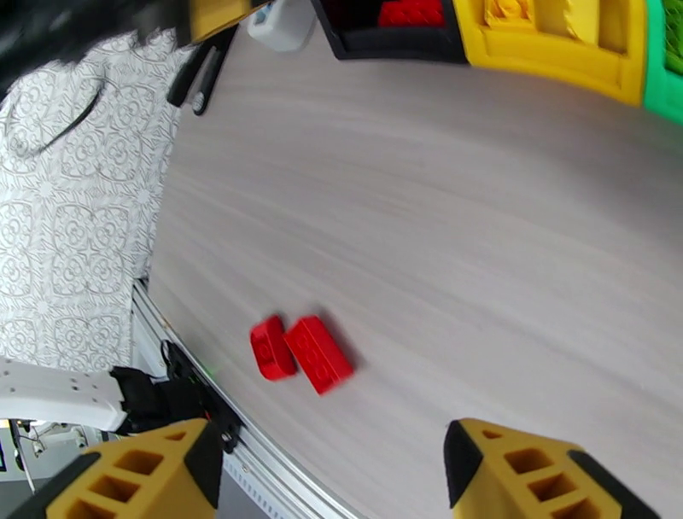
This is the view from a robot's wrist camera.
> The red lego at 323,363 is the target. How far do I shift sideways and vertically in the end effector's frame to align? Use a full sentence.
Go 0.015 m to the left and 0.120 m down.
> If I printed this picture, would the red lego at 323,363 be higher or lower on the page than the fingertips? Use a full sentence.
In the picture, the red lego at 323,363 appears higher than the fingertips.
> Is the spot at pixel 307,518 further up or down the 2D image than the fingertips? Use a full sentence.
In the 2D image, the spot at pixel 307,518 appears further down.
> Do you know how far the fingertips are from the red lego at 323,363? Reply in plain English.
Distance from the fingertips to the red lego at 323,363: 0.201 m.
